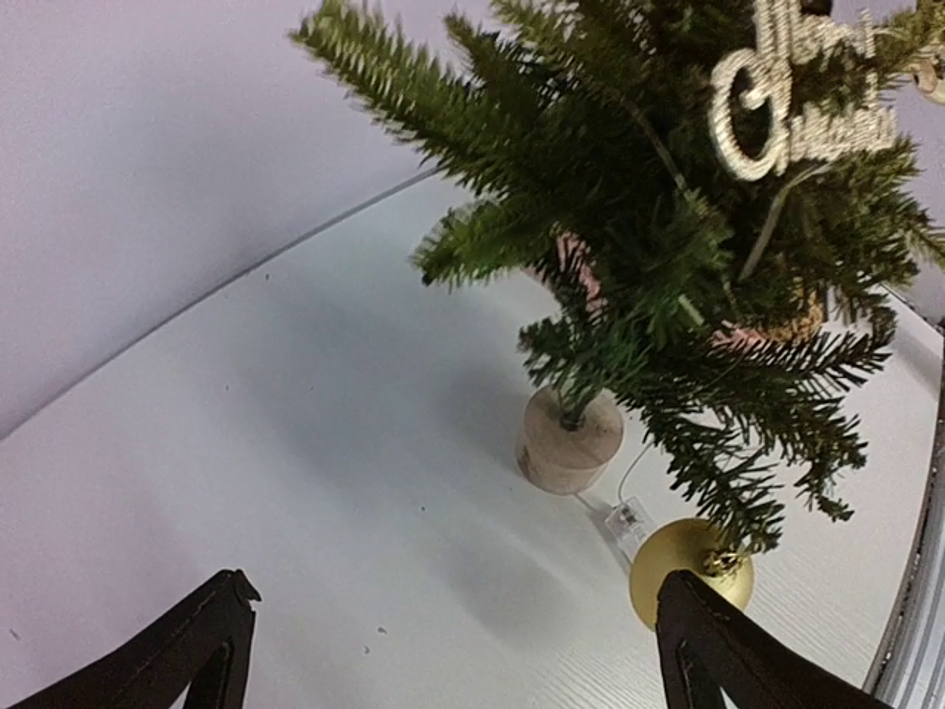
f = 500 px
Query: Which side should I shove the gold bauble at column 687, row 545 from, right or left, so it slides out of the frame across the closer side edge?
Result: Left
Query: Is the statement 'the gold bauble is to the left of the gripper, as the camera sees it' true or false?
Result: False
